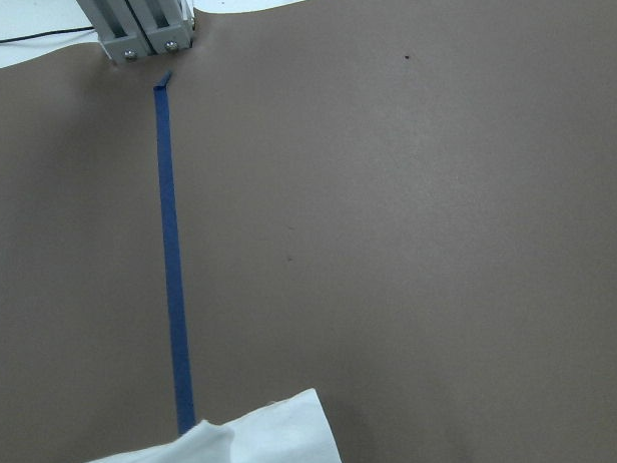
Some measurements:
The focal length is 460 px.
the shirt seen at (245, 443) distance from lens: 249 mm.
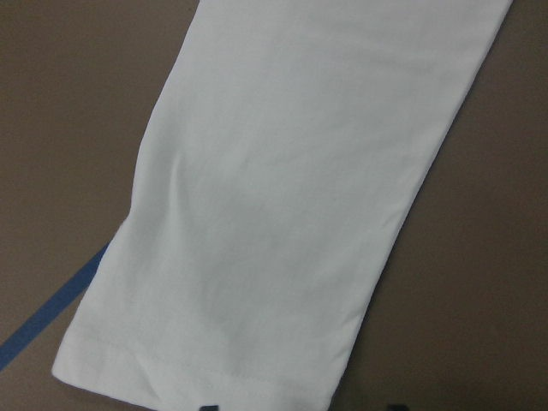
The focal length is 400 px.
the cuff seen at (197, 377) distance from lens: 179 mm.
